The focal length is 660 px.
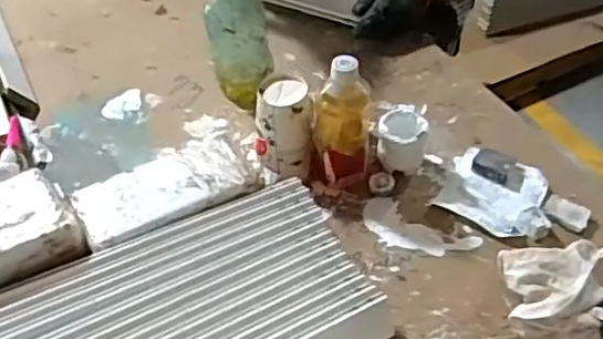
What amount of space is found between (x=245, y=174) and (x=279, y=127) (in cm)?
7.1

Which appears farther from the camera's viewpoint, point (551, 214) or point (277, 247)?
point (551, 214)

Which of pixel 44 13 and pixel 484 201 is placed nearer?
pixel 484 201

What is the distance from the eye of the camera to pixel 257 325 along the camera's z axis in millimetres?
705

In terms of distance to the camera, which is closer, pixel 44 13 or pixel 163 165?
pixel 163 165

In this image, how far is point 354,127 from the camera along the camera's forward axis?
808 millimetres

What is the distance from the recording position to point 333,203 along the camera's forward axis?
0.870 metres

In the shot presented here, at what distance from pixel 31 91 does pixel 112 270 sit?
16.43 inches

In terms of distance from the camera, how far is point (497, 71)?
2.327 metres

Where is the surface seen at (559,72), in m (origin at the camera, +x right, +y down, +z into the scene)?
(0.956, -0.358, 2.434)

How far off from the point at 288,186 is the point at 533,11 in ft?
6.827

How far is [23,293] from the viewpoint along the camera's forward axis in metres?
0.691

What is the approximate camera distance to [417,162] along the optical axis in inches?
34.90

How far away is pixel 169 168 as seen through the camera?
82.0cm

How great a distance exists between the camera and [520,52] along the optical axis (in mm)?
2443

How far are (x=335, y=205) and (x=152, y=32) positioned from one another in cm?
47.9

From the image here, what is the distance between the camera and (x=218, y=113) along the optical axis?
3.227ft

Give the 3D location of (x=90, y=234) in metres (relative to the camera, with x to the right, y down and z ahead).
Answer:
(-0.238, 0.073, 0.755)

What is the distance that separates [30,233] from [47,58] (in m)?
0.469

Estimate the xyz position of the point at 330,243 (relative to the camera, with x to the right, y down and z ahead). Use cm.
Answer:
(3.4, 8.5, 76.4)

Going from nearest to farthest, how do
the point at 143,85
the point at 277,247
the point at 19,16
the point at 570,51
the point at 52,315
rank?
the point at 52,315, the point at 277,247, the point at 143,85, the point at 19,16, the point at 570,51

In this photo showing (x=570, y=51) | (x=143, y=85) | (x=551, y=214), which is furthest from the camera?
(x=570, y=51)

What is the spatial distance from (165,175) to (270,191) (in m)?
0.129
